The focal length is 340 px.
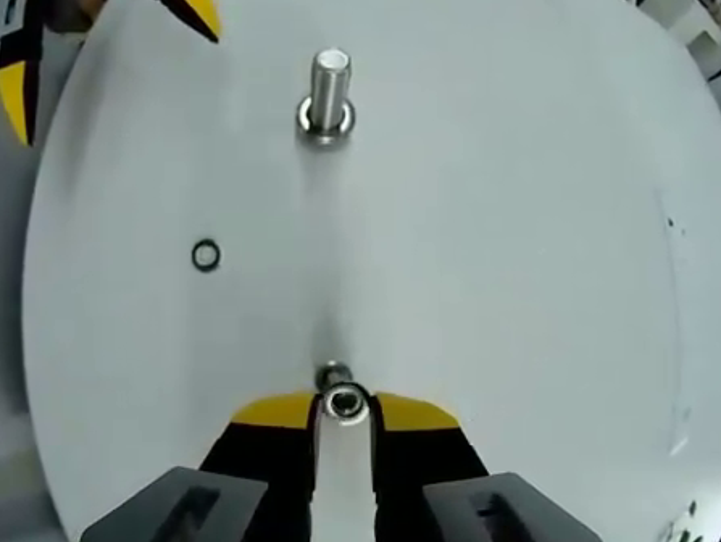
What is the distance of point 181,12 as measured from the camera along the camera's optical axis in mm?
132

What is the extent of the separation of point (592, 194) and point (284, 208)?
0.250 metres

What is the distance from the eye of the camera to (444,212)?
21.1 cm

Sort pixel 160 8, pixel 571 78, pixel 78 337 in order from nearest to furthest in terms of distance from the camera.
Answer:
pixel 78 337
pixel 160 8
pixel 571 78

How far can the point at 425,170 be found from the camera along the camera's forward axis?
0.213 m

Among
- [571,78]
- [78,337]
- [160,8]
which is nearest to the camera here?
[78,337]

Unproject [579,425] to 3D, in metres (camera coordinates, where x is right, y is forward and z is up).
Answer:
(0.172, 0.206, -0.121)

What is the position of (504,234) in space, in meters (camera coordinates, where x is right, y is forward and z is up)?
(0.097, 0.216, 0.023)

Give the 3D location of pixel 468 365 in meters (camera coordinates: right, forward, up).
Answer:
(0.067, 0.198, -0.058)

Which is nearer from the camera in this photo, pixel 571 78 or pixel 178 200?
pixel 178 200

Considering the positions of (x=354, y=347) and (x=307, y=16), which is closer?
(x=354, y=347)

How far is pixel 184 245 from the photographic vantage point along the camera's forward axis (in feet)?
0.595

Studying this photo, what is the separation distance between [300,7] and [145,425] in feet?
1.095

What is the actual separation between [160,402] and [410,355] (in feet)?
0.491

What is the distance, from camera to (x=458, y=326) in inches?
7.89

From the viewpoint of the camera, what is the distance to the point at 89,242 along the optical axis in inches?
6.69

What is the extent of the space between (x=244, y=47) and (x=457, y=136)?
173 millimetres

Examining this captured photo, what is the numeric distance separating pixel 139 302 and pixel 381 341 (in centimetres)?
14.5

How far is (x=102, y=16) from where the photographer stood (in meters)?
0.193

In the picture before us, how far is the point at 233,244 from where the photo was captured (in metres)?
0.186

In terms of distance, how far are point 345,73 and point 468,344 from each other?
0.546 ft

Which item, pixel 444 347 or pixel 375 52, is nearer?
pixel 444 347

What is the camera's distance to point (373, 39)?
0.227 meters
